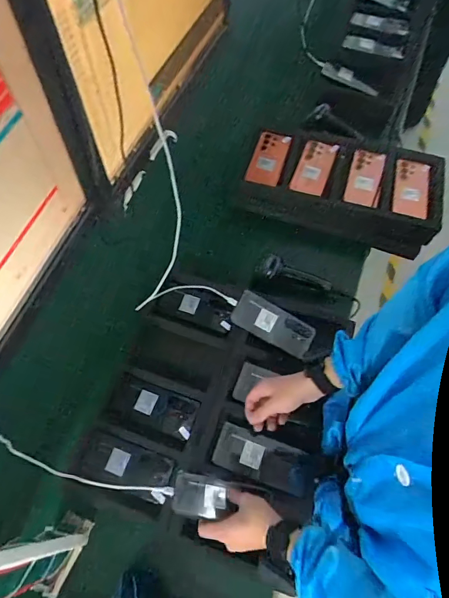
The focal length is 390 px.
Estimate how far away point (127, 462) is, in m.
0.716
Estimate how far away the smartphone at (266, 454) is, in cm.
69.8
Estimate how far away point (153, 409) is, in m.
0.767
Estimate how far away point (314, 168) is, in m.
0.898
